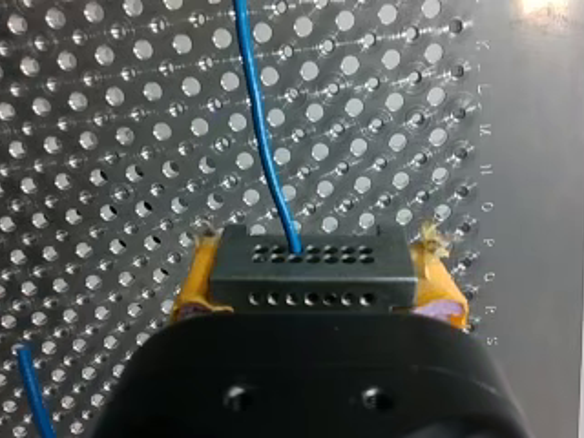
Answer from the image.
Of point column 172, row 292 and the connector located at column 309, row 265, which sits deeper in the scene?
Point column 172, row 292

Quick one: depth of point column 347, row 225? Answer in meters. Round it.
0.29 m

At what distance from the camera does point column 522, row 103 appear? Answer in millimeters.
264 mm

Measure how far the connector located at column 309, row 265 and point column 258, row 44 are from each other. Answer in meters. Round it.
0.17 m

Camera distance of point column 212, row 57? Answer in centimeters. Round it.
27 cm

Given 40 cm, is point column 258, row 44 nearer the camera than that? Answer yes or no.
Yes

